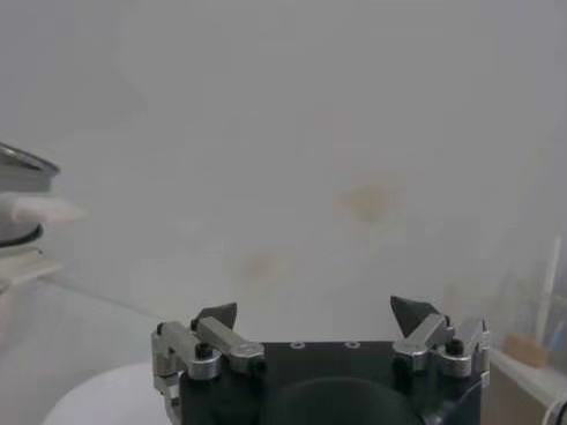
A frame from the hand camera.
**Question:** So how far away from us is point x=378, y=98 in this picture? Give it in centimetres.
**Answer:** About 66.7 cm.

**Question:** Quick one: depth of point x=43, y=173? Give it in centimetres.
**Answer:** It's about 38.6 cm away.

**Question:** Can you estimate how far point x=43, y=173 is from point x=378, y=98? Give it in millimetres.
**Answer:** Straight line: 519 mm.

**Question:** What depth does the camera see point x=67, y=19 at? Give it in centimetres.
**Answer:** Depth: 67.4 cm.

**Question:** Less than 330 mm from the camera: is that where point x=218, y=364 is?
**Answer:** Yes.

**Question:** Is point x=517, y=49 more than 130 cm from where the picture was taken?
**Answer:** No.

